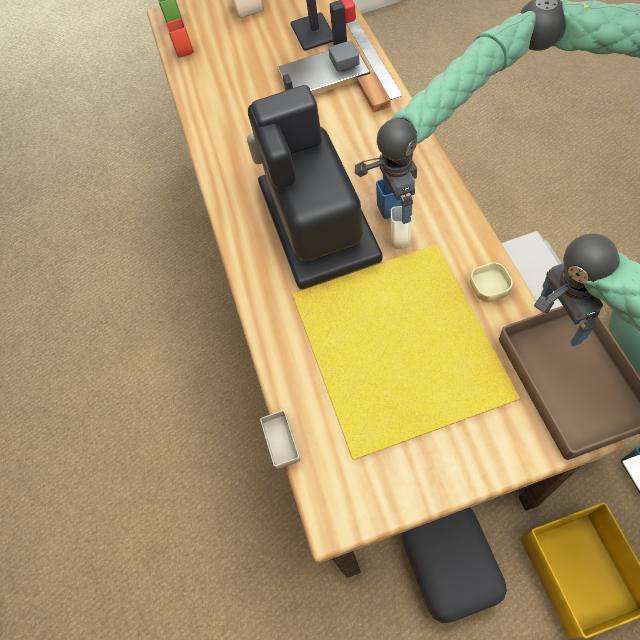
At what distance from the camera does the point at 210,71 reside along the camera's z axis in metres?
2.019

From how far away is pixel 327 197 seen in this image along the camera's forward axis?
4.656 ft

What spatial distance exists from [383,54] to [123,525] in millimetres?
1832

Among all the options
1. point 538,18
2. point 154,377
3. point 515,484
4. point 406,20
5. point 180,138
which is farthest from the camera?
point 406,20

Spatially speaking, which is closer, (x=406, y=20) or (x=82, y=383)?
(x=82, y=383)

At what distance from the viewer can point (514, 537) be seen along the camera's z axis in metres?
1.904

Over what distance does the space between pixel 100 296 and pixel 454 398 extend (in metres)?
1.732

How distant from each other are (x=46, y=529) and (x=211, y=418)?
0.681 m

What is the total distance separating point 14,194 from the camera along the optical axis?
2.879 metres

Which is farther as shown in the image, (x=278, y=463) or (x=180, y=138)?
(x=180, y=138)

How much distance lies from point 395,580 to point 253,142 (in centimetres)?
139.7

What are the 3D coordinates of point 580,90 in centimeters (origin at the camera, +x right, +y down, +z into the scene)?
(122.6, -108.0, 278.6)

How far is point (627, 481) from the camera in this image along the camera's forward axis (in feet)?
6.383

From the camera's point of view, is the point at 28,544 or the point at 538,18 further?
the point at 28,544

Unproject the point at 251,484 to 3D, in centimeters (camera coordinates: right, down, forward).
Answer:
(-24.1, 57.8, 208.0)

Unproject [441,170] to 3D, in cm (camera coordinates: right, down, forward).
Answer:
(34.9, -43.0, 170.2)

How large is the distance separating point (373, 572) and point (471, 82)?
1470 millimetres

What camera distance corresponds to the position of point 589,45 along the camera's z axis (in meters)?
1.391

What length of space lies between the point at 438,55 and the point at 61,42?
214.6cm

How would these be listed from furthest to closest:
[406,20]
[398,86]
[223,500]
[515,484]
[406,20] > [223,500] > [398,86] > [515,484]

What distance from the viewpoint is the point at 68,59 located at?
10.930 ft

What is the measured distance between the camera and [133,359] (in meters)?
2.371

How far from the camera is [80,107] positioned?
312.7 cm
